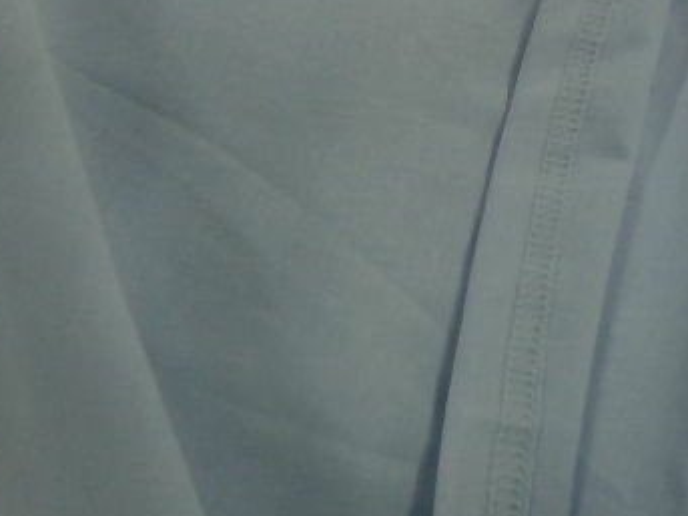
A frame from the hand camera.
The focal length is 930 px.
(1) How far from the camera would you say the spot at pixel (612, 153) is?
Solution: 0.239 metres.
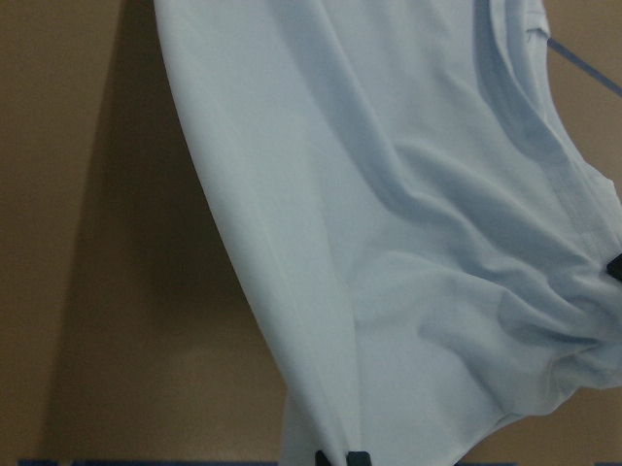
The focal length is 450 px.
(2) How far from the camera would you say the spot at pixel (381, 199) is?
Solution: 0.272 metres.
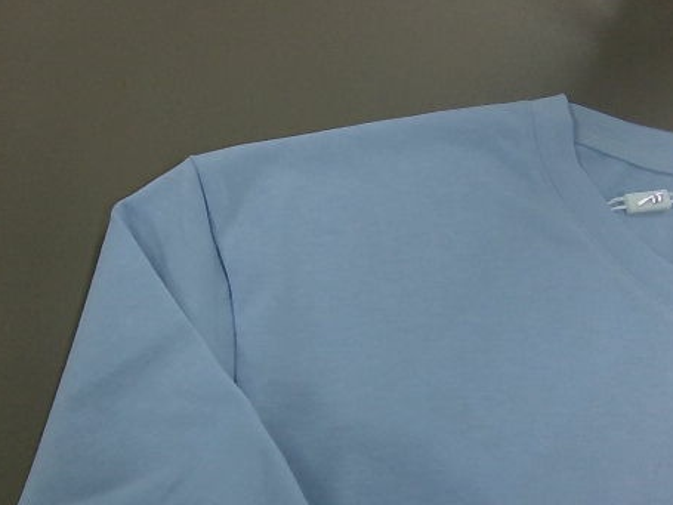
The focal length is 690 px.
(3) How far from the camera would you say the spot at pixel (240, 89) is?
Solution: 0.301 metres.
